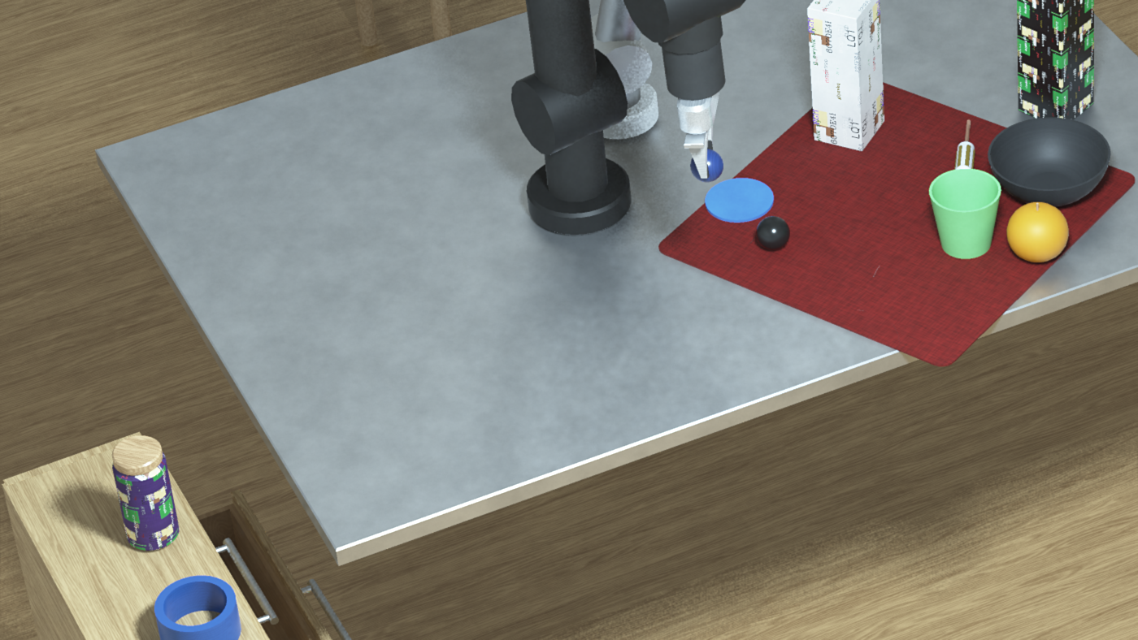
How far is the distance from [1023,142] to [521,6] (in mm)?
1811

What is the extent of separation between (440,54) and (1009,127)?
817mm

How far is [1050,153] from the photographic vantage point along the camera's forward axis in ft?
16.429

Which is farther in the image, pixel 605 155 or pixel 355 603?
pixel 355 603

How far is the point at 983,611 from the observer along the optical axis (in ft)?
17.800

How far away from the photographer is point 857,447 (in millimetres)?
5714

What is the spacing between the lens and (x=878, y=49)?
5035 millimetres

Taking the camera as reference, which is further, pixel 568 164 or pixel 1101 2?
pixel 1101 2

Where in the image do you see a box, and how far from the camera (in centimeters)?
[846,71], 500.0 centimeters

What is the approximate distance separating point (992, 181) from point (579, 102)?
522mm

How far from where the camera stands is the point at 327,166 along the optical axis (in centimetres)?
514.6

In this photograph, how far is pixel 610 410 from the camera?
4.718m

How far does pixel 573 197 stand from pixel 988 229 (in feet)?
1.745

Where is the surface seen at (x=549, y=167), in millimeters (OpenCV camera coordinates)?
(-24, -194, 4973)

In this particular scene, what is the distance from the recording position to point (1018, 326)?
19.340 ft

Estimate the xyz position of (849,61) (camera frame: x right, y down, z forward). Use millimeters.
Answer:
(358, -330, 4987)

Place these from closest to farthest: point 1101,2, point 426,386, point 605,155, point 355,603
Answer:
point 426,386 < point 605,155 < point 355,603 < point 1101,2

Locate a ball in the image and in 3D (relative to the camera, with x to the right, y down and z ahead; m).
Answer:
(773, 233), at (0.256, -0.108, 4.899)

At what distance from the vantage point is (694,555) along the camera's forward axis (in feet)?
18.254
